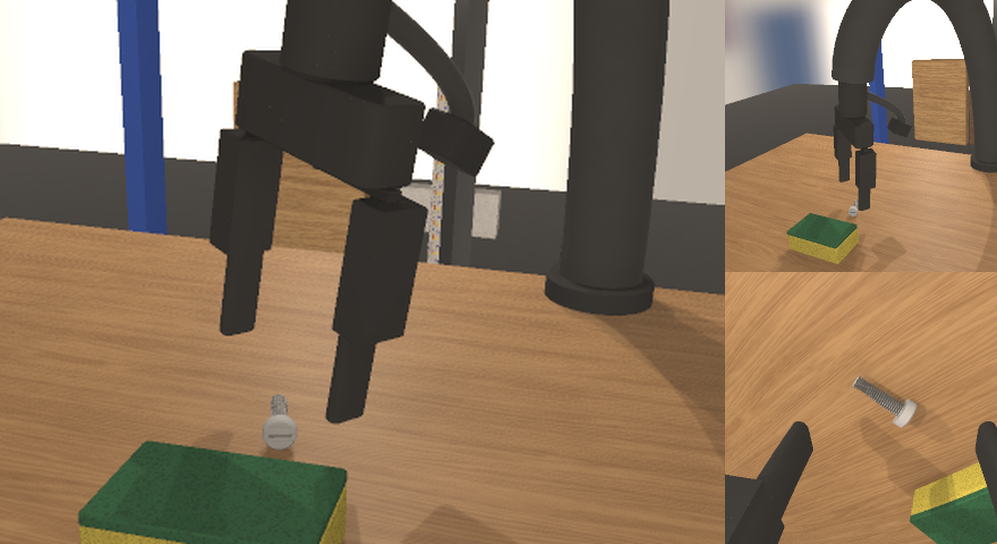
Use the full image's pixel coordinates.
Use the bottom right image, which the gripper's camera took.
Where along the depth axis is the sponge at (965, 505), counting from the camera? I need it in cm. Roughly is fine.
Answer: About 16 cm.
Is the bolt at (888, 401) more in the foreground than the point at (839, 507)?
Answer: Yes.
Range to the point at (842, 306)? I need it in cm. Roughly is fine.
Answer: About 16 cm.
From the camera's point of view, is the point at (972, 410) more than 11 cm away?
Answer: Yes.
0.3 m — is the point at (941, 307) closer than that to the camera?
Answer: Yes.
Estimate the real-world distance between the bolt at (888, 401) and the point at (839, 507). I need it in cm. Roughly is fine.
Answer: About 15 cm.
